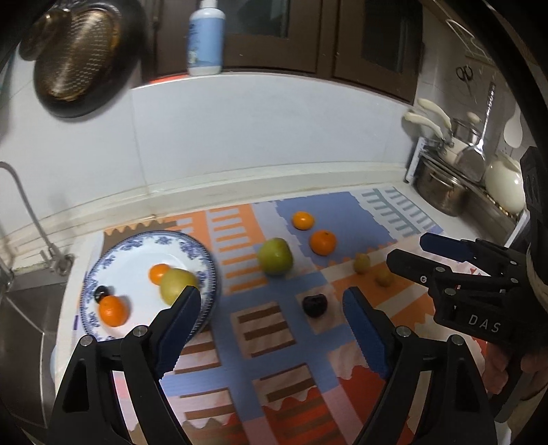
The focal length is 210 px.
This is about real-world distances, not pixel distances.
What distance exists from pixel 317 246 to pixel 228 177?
0.716 feet

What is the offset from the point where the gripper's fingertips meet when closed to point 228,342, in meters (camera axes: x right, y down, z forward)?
(-0.047, 0.088, 0.078)

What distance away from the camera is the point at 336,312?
0.244 meters

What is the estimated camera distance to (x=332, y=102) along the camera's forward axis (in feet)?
1.179

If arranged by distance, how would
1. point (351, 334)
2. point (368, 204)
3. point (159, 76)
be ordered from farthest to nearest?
point (368, 204), point (159, 76), point (351, 334)

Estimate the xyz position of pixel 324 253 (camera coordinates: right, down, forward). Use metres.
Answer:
(0.080, 0.031, 0.306)

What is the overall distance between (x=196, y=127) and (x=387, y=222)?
16.36 inches

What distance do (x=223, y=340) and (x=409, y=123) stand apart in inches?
26.70

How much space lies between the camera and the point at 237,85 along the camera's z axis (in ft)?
0.934

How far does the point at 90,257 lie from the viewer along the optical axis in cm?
27.3

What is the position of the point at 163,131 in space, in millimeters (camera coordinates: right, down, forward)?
(-182, -169, 291)

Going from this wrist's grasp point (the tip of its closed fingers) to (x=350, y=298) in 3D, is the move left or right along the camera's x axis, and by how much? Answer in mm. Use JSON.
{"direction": "right", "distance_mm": 41}

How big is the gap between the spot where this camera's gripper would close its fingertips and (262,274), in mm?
157

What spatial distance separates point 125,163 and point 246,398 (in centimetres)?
39.5

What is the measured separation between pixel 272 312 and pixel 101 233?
0.352 metres

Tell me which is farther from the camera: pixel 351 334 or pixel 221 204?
pixel 221 204

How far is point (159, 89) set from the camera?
9.48 inches

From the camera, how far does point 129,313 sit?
0.697ft

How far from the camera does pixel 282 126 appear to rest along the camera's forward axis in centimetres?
36.6

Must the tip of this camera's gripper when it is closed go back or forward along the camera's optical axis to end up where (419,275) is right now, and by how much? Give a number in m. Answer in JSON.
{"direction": "back", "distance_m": 0.024}

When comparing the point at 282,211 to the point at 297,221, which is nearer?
the point at 297,221

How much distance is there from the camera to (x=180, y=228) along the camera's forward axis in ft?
1.124

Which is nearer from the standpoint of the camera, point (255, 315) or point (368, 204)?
point (255, 315)

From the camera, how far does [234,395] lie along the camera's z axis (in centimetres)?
16.3

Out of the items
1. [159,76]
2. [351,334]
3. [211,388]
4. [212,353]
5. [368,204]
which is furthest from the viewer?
[368,204]

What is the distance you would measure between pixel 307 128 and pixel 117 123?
0.356 m

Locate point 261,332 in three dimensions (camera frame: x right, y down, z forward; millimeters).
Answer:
(-11, 114, 221)
